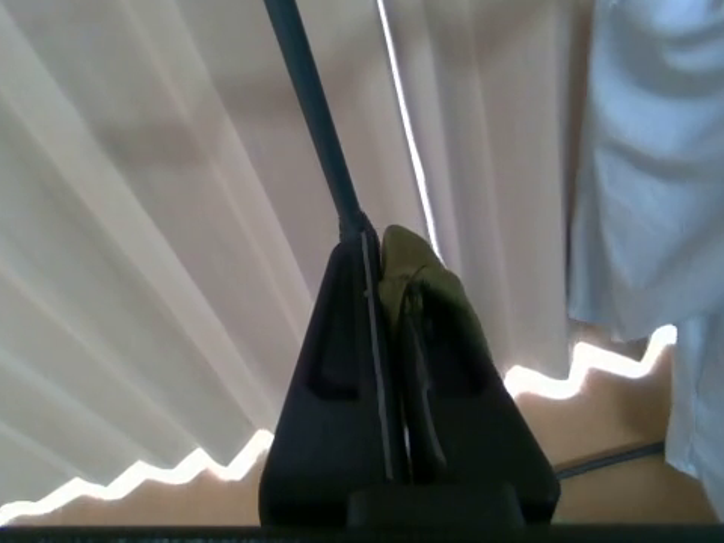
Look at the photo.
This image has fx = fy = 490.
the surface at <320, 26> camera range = 495 mm
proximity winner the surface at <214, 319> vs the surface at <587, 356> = the surface at <214, 319>
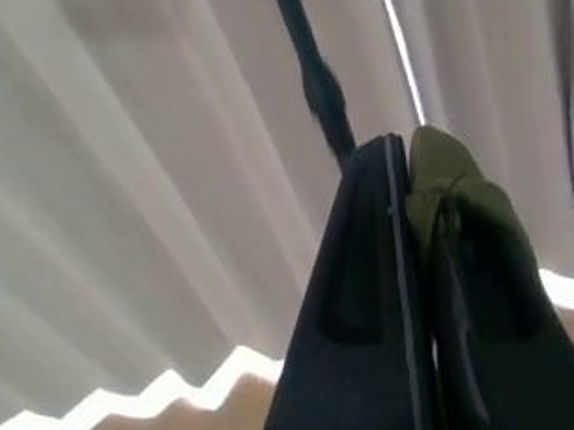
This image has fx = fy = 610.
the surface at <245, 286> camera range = 1073 mm
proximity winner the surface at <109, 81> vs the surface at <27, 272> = the surface at <109, 81>
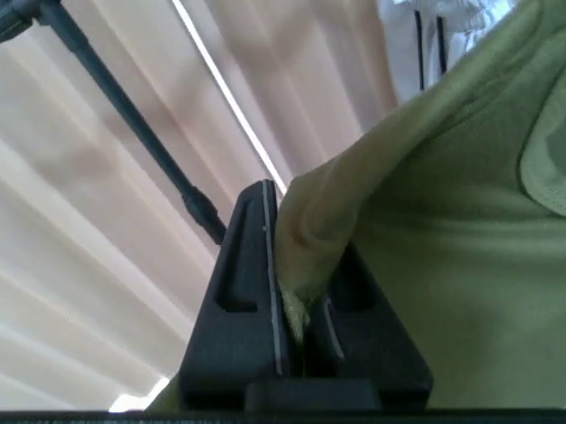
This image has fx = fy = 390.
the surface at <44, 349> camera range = 930 mm
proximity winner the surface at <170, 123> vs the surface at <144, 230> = the surface at <170, 123>
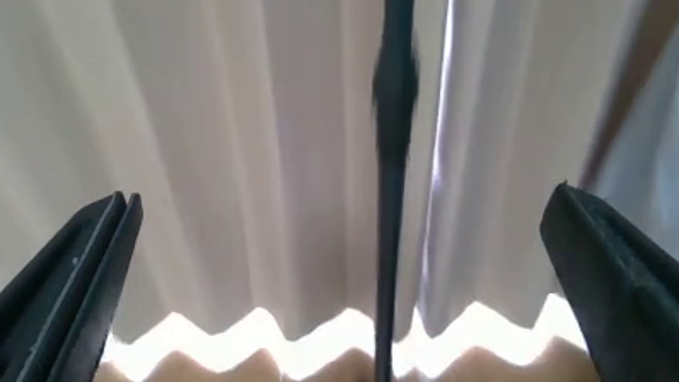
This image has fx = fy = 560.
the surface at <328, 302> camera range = 967 mm
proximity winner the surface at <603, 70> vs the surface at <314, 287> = the surface at <603, 70>
